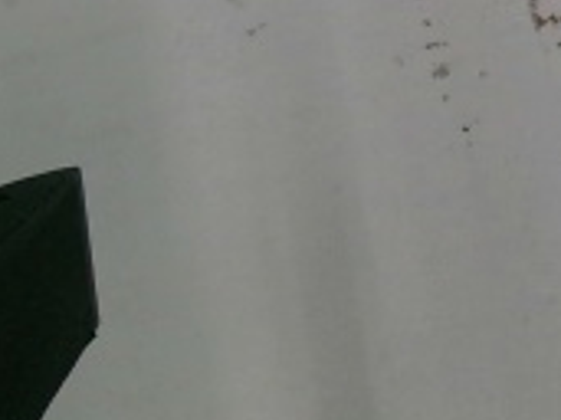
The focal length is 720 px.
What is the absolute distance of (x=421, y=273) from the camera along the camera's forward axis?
0.774ft

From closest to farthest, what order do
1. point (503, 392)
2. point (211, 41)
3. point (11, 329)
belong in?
point (11, 329)
point (503, 392)
point (211, 41)

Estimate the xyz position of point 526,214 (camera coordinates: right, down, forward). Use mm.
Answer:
(85, 2, 238)

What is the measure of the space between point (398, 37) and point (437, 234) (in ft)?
0.24

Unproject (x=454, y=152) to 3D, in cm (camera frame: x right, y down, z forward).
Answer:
(6.1, -2.0, 24.2)

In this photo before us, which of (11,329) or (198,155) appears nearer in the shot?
(11,329)

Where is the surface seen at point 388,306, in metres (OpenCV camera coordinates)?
(0.036, 0.031, 0.234)

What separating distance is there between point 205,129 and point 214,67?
2.3 cm

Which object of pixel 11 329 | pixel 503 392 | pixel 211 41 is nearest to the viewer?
pixel 11 329

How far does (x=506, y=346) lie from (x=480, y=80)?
92 mm

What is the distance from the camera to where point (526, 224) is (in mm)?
237

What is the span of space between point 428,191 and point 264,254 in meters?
0.06

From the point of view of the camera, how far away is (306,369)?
0.762 ft

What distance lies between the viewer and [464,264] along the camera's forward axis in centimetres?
23.6

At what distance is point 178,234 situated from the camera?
241 mm

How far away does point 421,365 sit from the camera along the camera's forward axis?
9.10 inches

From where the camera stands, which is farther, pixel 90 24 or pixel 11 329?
pixel 90 24

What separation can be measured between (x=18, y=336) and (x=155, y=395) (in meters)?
0.16

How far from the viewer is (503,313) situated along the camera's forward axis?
23.3 centimetres

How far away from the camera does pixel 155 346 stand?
0.23 m

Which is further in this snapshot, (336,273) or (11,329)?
(336,273)

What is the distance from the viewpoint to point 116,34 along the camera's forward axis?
253 mm

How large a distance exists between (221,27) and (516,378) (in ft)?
0.51
